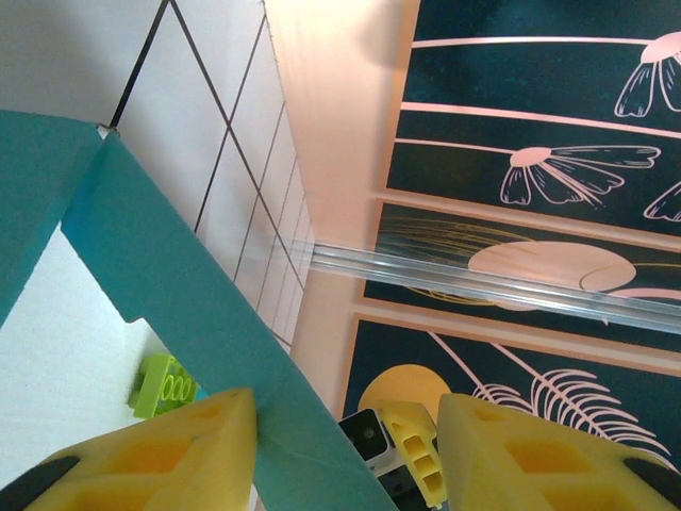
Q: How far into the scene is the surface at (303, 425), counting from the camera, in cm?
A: It's 9.0 cm away.
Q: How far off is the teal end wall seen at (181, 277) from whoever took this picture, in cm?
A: 9.9 cm, roughly.
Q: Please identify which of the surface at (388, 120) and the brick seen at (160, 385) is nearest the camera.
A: The brick seen at (160, 385), it seems.
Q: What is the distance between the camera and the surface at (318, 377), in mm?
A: The camera is 750 mm from the surface at (318, 377).
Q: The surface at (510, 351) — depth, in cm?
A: 76.6 cm from the camera.
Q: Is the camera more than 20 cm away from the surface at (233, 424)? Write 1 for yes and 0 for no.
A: 0
